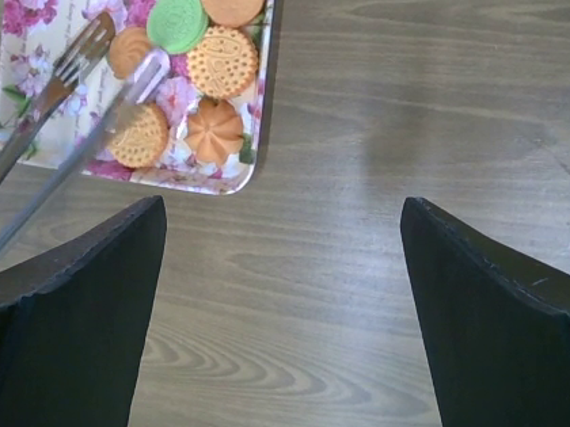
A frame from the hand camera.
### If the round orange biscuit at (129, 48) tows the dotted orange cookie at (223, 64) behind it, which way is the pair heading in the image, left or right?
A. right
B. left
B. left

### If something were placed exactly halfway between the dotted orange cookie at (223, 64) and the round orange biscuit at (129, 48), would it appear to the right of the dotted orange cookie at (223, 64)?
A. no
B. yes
A. no

